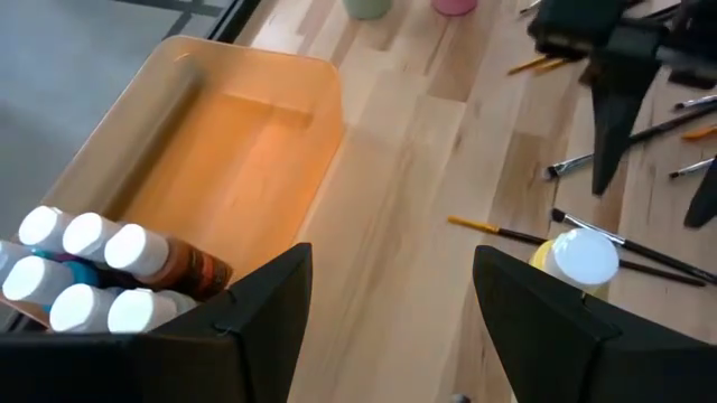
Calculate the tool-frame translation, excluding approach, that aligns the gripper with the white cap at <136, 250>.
Move the gripper 13.9 cm left and 4.0 cm down.
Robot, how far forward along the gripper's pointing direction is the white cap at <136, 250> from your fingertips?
The white cap at <136, 250>: 8.8 cm.
